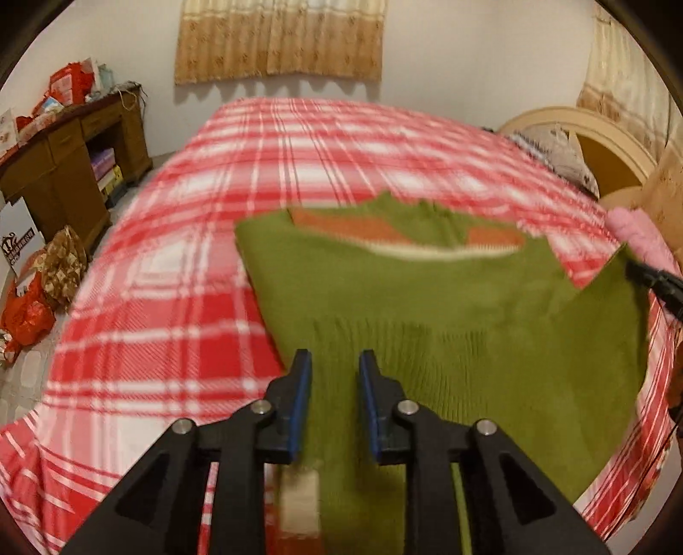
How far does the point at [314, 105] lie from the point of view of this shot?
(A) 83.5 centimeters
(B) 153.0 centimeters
A
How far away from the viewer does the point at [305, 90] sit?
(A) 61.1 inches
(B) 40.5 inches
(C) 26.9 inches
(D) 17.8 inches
A
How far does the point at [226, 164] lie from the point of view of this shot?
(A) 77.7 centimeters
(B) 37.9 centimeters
B
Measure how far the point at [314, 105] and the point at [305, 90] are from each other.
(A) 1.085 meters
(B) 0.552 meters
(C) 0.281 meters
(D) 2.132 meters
A
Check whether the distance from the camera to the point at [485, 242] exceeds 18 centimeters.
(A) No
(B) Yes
B
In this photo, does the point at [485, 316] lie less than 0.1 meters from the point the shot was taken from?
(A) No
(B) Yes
A
